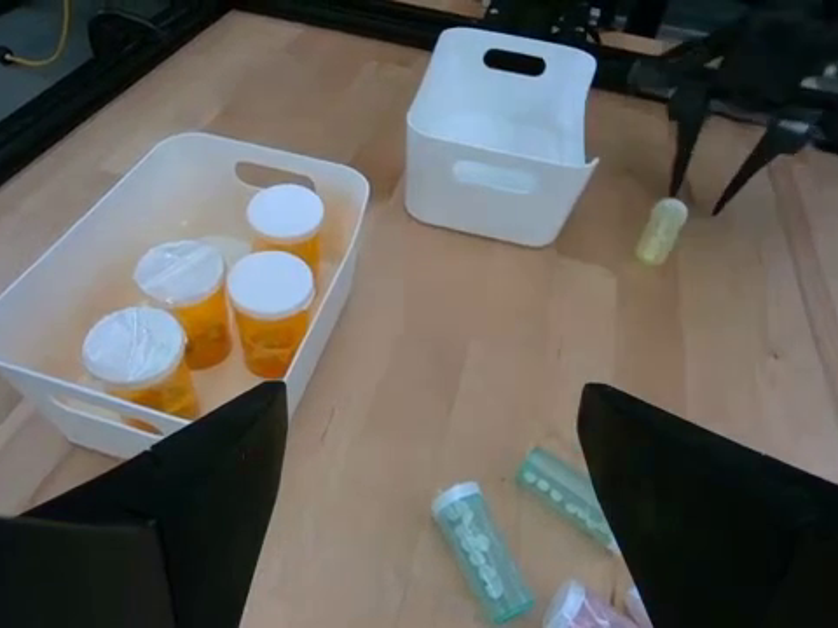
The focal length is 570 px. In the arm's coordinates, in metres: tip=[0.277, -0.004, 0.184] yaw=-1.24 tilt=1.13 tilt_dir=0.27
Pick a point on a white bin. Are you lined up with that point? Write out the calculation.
White bin: pixel (498, 166)
Where the gripper would land if lowered vertically: below the picture
Gap right in the picture ≈ 0.085 m
Gap up in the picture ≈ 0.289 m
Picture right, in the arm's axes = (cos(yaw), sin(yaw)) = (cos(-1.24), sin(-1.24)) = (0.325, -0.946)
Picture up, in the arm's axes = (-sin(yaw), cos(yaw)) = (0.946, 0.325)
Move = gap right × picture right + gap up × picture up = 0.085 × (0.325, -0.946) + 0.289 × (0.946, 0.325) = (0.301, 0.014) m
New position = tip + move = (0.277, -0.004) + (0.301, 0.014) = (0.578, 0.010) m
Distance to move = √(0.301² + 0.014²) = 0.301 m
Lined up (within 0.02 m)? 0.301 ≥ 0.02, so no
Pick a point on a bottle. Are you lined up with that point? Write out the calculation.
Bottle: pixel (667, 211)
Where the gripper would land if lowered vertically: below the picture
Gap right in the picture ≈ 0.226 m
Gap up in the picture ≈ 0.297 m
Picture right, in the arm's axes = (cos(yaw), sin(yaw)) = (cos(-1.24), sin(-1.24)) = (0.325, -0.946)
Picture up, in the arm's axes = (-sin(yaw), cos(yaw)) = (0.946, 0.325)
Move = gap right × picture right + gap up × picture up = 0.226 × (0.325, -0.946) + 0.297 × (0.946, 0.325) = (0.354, -0.117) m
New position = tip + move = (0.277, -0.004) + (0.354, -0.117) = (0.631, -0.121) m
Distance to move = √(0.354² + (-0.117)²) = 0.373 m
Lined up (within 0.02 m)? 0.373 ≥ 0.02, so no
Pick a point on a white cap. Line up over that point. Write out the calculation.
White cap: pixel (273, 276)
Where the gripper would land if lowered vertically: below the picture
Gap right in the picture ≈ -0.054 m
Gap up in the picture ≈ 0.163 m
Picture right, in the arm's axes = (cos(yaw), sin(yaw)) = (cos(-1.24), sin(-1.24)) = (0.325, -0.946)
Picture up, in the arm's axes = (-sin(yaw), cos(yaw)) = (0.946, 0.325)
Move = gap right × picture right + gap up × picture up = -0.054 × (0.325, -0.946) + 0.163 × (0.946, 0.325) = (0.137, 0.104) m
New position = tip + move = (0.277, -0.004) + (0.137, 0.104) = (0.414, 0.100) m
Distance to move = √(0.137² + 0.104²) = 0.172 m
Lined up already (within 0.02 m)? 0.172 ≥ 0.02, so no
